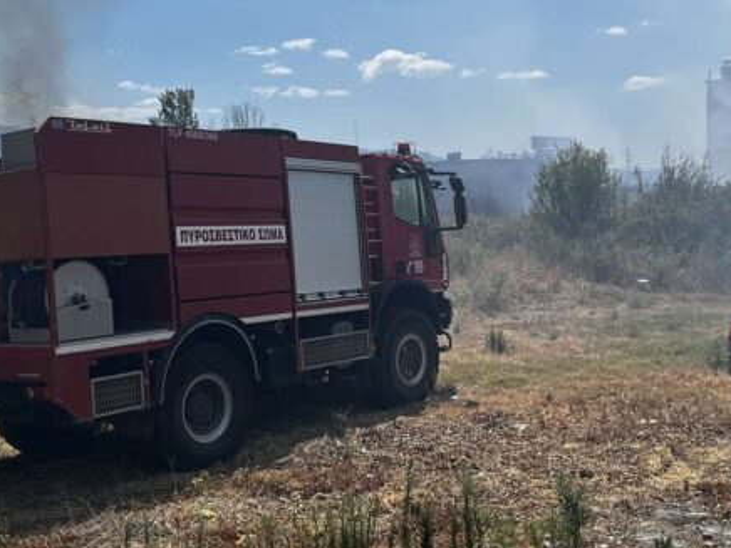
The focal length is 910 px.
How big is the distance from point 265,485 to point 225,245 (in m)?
2.19

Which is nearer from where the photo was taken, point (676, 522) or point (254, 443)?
point (676, 522)

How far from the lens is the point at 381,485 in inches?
279

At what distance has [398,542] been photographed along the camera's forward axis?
18.7 ft

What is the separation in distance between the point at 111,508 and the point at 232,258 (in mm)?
2482

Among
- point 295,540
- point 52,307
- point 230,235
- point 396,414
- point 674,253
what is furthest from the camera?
point 674,253

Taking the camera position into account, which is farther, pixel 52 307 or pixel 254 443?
pixel 254 443

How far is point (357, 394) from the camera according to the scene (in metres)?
10.9

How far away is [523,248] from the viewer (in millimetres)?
30588

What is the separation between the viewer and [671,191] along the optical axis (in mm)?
32786

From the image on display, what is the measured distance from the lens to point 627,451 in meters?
7.91

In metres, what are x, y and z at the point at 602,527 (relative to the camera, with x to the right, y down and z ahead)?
(1.54, 1.64, 6.03)

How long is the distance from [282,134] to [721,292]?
20.6 metres

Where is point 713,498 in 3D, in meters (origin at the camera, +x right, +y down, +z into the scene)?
(2.45, 1.58, 6.51)

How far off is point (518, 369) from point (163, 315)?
21.4 ft

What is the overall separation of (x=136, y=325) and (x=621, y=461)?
4179 millimetres

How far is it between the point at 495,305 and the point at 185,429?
14642 mm

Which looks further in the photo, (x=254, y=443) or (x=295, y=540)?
(x=254, y=443)

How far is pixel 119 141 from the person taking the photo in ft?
23.9

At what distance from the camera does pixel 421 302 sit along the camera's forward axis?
36.1 ft

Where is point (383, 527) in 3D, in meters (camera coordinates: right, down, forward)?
(0.12, 1.66, 6.10)

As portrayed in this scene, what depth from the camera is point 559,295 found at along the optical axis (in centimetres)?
2428

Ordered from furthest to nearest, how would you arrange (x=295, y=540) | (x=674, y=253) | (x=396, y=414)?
(x=674, y=253), (x=396, y=414), (x=295, y=540)
